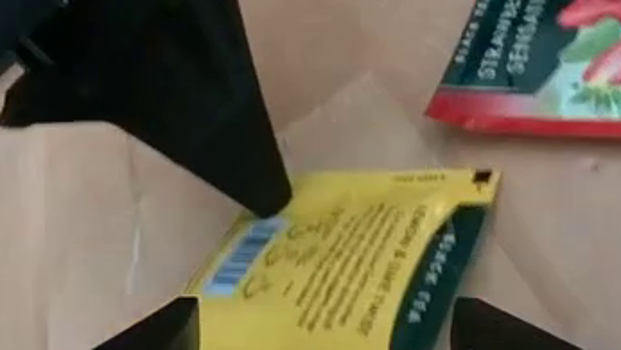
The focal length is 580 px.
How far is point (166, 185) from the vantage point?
0.204 metres

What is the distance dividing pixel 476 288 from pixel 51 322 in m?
0.149

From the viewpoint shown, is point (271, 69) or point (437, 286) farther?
point (271, 69)

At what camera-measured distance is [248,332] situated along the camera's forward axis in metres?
0.141

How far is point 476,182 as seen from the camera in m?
0.137

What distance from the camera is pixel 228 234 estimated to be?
173mm

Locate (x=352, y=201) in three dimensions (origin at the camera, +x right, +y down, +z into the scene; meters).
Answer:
(0.011, 0.007, 0.153)

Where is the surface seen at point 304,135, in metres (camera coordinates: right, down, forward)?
(-0.002, -0.012, 0.180)

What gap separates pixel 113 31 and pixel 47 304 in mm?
129

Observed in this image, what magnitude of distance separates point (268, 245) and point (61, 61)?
7.0 centimetres

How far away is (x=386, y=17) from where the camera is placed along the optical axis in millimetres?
188

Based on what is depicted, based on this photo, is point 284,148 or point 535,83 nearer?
point 535,83

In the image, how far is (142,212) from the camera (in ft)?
0.665

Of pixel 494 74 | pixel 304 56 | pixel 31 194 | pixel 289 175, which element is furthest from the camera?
pixel 31 194

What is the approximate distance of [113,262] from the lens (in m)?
0.196

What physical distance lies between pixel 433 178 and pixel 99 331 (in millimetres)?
116

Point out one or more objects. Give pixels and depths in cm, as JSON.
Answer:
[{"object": "yellow sachet", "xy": [349, 280], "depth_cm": 13.6}]

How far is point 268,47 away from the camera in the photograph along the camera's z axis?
214mm
